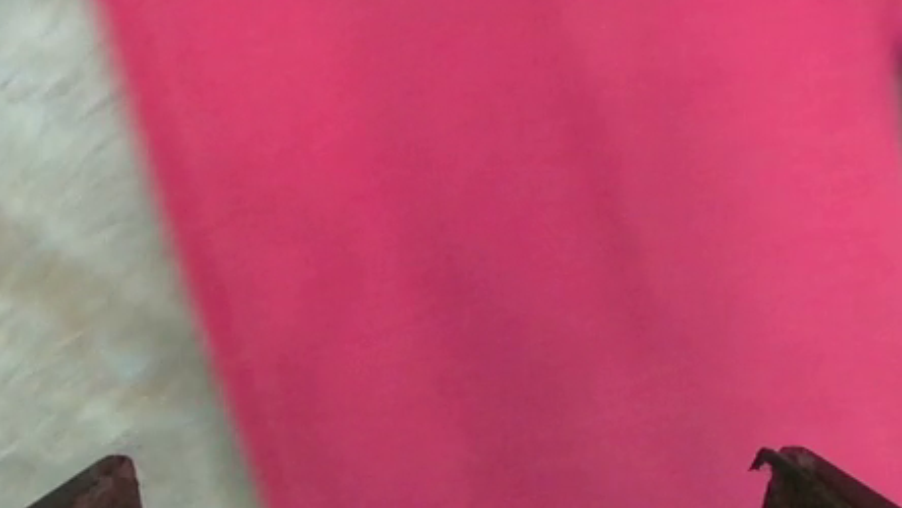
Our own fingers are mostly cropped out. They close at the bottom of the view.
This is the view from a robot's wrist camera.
How deep is the cloth @ (553, 118) relative to the fingertips, in the gripper's pointing direction?
1) 5.0 inches
2) 2.3 inches
1
Is the arm lined up on the cloth @ (553, 118), give or take 2 inches?
1) Yes
2) No
1
